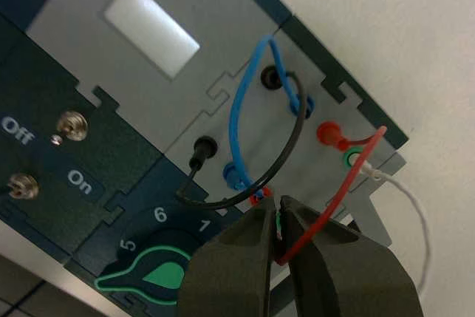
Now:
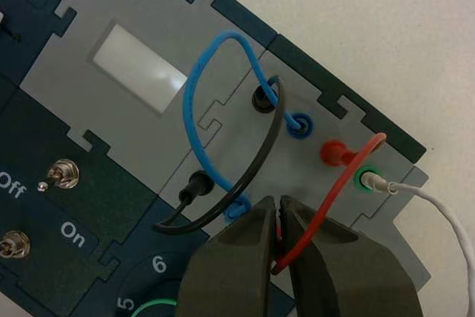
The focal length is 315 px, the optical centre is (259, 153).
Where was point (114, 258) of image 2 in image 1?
[119, 206]
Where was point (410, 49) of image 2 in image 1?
[410, 32]
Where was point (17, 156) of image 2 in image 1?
[24, 103]
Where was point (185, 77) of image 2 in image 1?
[197, 45]
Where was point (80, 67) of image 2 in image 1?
[90, 21]
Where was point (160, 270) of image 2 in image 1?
[161, 219]
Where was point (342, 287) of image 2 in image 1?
on the gripper
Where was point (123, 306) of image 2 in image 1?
[125, 247]
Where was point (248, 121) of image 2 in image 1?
[255, 96]
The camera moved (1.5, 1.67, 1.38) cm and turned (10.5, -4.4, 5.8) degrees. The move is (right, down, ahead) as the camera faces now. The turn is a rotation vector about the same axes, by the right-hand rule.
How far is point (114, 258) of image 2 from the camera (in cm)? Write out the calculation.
Same point in image 1: (119, 206)
Lens distortion: small
With the camera's turn undone = (119, 206) rotated by (-10.5, 4.4, -5.8) degrees = (150, 279)
Disparity in x = 150 - 114 = 36 px
Pixels from centre = 150 - 259 = -109 px
Depth = (focal length * move right - pixels from centre * move ahead) / disparity = (315 * 1.5 - (-109) * 1.38) / 36 = (472.5 - (-150.42)) / 36 = 622.92 / 36 = 17.3 cm
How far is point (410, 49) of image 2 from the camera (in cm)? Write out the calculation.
Same point in image 1: (410, 32)
Lens distortion: small
With the camera's turn undone = (410, 32) rotated by (-10.5, 4.4, -5.8) degrees = (421, 76)
Disparity in y = 76 - 49 = 27 px
Pixels from centre = 76 - 153 = -77 px
Depth = (focal length * move down - pixels from centre * move ahead) / disparity = (315 * 1.67 - (-77) * 1.38) / 27 = (526.05 - (-106.26)) / 27 = 632.31 / 27 = 23.4 cm
